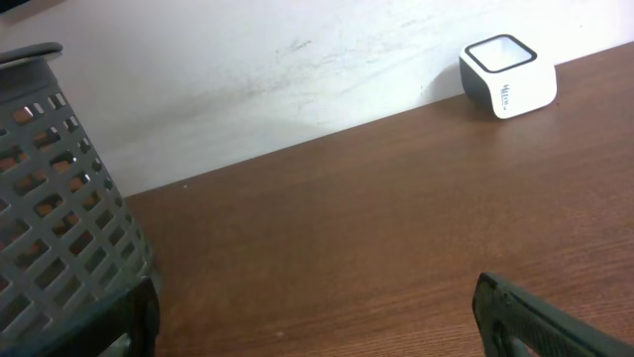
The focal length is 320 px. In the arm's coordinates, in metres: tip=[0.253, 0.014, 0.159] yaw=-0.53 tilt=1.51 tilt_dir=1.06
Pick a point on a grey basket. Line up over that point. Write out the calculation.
Grey basket: at (75, 252)
Spot straight below the gripper: below the image
Error right in the image ≈ -0.250 m
Error up in the image ≈ 0.154 m
Image right, in the arm's axes = (cos(yaw), sin(yaw)) = (cos(-0.53), sin(-0.53)) = (0.863, -0.506)
Image up, in the arm's axes = (-sin(yaw), cos(yaw)) = (0.506, 0.863)
Move = error right · image right + error up · image up = -0.250 · (0.863, -0.506) + 0.154 · (0.506, 0.863) = (-0.138, 0.259) m
New position = tip + move = (0.253, 0.014) + (-0.138, 0.259) = (0.115, 0.273) m
Distance to move = √((-0.138)² + 0.259²) = 0.293 m
Lined up before the move (within 0.02 m)? 0.293 ≥ 0.02, so no
